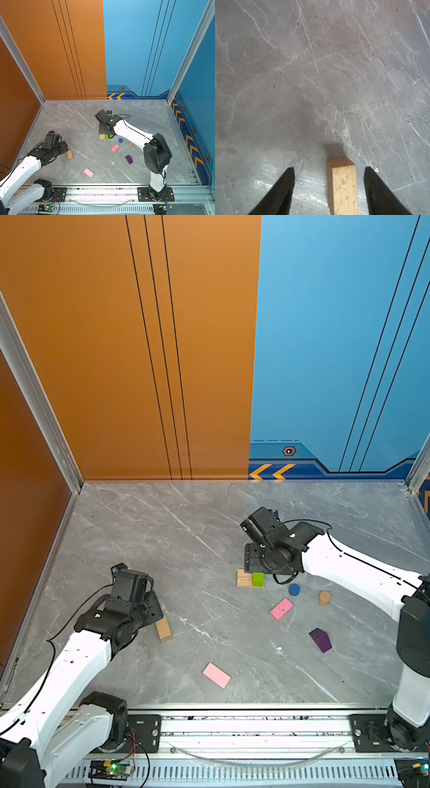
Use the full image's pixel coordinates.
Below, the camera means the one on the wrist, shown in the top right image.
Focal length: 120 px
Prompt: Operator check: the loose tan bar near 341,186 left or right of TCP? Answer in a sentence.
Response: To reach the loose tan bar near 341,186, the hand has to go right.

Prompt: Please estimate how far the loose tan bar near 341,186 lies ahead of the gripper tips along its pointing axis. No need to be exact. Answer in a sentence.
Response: Along the tool axis, the loose tan bar near 341,186 sits beyond the tool tip by 1 in.

